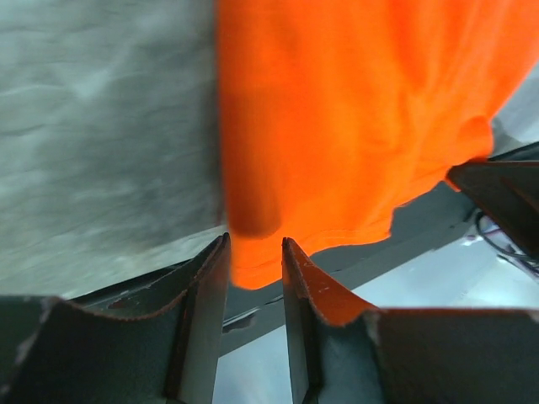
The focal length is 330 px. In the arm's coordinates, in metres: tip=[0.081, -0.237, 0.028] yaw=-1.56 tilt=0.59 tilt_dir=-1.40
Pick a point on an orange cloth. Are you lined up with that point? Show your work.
Orange cloth: pixel (352, 100)
Going straight down, the gripper lands at: (241, 224)
Error right in the image ~ 0.062 m
Error up in the image ~ 0.046 m
Image right, in the arm's axes = (cos(yaw), sin(yaw)) = (cos(-1.56), sin(-1.56)) = (0.011, -1.000)
Image up, in the arm's axes = (-sin(yaw), cos(yaw)) = (1.000, 0.011)
Move = error right * image right + error up * image up = 0.062 * (0.011, -1.000) + 0.046 * (1.000, 0.011) = (0.047, -0.061) m
Target = tip + move = (0.081, -0.237) + (0.047, -0.061) = (0.128, -0.298) m
Length of the move = sqrt(0.047**2 + (-0.061)**2) = 0.077 m
Lined up (within 0.02 m)? 0.077 >= 0.02, so no
